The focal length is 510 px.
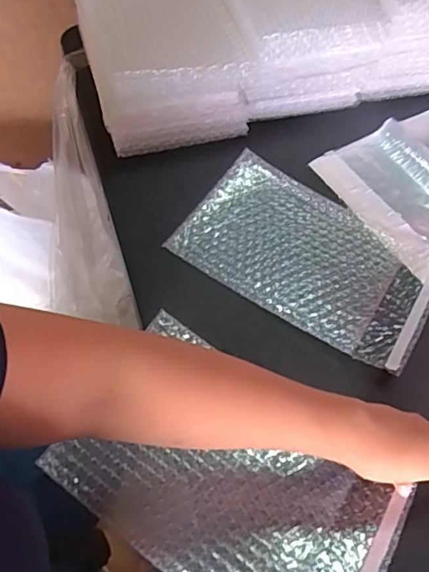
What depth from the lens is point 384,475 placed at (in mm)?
413

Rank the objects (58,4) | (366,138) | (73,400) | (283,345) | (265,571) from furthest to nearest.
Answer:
(58,4) > (366,138) > (283,345) > (265,571) > (73,400)

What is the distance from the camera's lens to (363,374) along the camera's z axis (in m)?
0.545

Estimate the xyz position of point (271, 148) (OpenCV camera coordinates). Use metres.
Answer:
(0.079, -0.191, 0.691)

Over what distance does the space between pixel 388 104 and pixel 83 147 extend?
477 millimetres

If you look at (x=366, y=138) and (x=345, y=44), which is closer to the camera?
(x=345, y=44)

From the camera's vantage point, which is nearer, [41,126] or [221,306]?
[221,306]

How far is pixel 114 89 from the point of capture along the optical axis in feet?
1.962

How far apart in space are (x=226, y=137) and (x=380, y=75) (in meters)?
0.250

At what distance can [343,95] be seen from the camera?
0.734 m

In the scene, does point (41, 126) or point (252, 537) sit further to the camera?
point (41, 126)

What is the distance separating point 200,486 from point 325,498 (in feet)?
0.377

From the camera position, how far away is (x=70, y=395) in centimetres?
28.7

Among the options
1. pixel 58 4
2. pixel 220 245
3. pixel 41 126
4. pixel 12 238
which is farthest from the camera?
pixel 41 126

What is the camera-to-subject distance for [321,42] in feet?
2.065

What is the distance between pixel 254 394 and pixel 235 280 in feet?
0.838

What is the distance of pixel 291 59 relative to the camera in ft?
2.104

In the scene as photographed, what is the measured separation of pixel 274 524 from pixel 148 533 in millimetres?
111

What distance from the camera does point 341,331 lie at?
0.562 m

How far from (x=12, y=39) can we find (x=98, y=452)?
2.625 ft

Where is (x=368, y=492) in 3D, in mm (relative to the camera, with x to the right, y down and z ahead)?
(144, 191, 489)

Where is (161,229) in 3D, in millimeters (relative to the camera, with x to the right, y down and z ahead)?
(-64, -70, 621)

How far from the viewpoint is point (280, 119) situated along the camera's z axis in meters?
0.736
